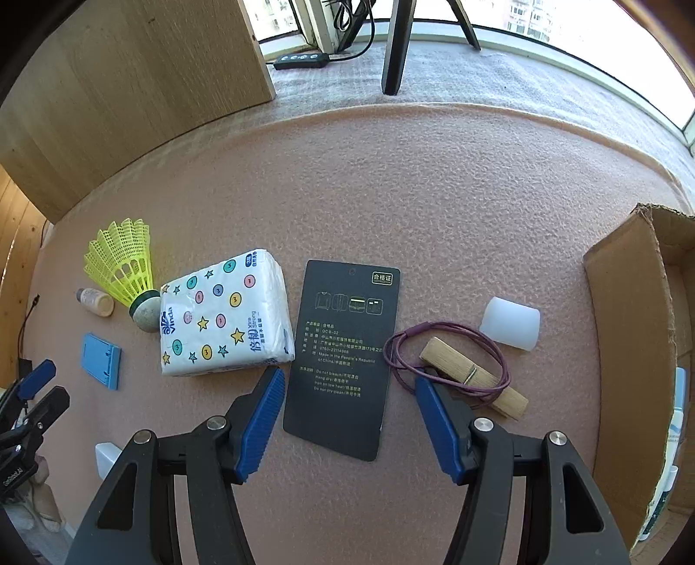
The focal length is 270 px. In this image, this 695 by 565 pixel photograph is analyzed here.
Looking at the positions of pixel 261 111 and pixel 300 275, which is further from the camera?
pixel 261 111

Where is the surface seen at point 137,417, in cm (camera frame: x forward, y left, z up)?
(13.9, 15.8, -8.6)

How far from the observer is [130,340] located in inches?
6.13

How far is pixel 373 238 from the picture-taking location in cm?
14.3

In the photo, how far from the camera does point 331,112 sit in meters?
0.174

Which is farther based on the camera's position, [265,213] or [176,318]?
[265,213]

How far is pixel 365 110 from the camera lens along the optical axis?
17.1 centimetres

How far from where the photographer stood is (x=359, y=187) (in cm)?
15.3

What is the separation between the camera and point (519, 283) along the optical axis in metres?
0.125

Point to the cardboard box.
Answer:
(625,330)

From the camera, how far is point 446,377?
118mm

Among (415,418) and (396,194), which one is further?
(396,194)

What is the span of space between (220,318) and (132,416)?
0.135 metres

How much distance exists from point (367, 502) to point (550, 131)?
11.89 inches

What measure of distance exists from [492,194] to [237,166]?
0.184 metres

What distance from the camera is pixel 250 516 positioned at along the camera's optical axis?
0.113 metres

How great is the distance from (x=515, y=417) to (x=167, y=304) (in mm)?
187

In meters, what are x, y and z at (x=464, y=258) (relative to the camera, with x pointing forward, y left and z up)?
(0.133, -0.062, 0.023)
